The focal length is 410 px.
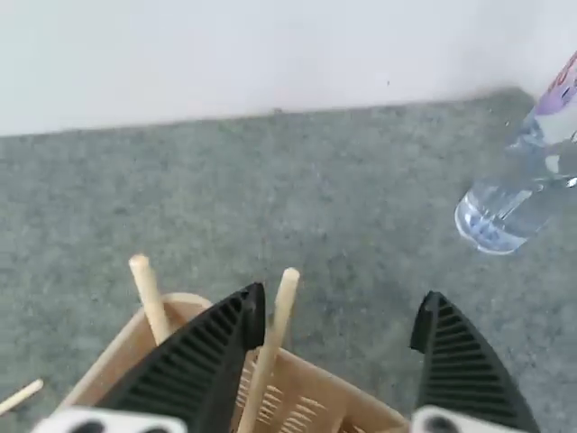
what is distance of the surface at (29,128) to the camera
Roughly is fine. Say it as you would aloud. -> Three hundred seventy-four millimetres
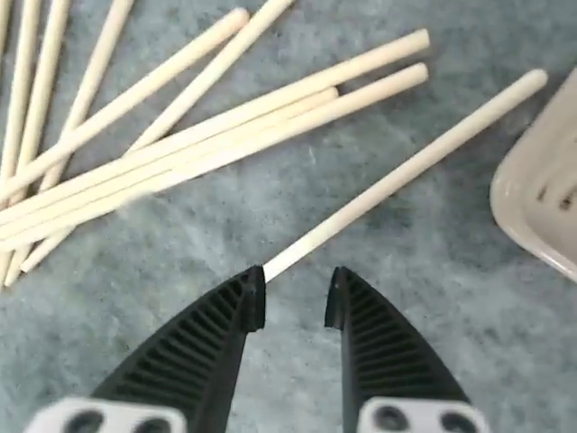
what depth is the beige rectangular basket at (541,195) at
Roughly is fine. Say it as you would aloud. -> One hundred twenty-eight millimetres
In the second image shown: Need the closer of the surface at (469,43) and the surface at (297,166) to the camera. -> The surface at (469,43)
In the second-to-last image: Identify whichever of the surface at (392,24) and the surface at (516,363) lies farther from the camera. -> The surface at (392,24)
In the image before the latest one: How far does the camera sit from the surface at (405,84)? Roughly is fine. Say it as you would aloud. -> Four hundred twenty-five millimetres
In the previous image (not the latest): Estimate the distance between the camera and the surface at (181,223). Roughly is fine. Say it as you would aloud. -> Three hundred thirty-eight millimetres
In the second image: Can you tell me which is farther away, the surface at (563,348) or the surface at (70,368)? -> The surface at (70,368)
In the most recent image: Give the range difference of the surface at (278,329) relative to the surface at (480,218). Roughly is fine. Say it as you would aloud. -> Twenty-eight millimetres
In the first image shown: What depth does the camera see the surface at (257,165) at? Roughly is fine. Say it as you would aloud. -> Three hundred seventy-seven millimetres
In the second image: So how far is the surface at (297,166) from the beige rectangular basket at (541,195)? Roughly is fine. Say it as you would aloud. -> Eighty millimetres
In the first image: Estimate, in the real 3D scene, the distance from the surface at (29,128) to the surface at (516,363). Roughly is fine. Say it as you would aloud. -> Four hundred fifty millimetres
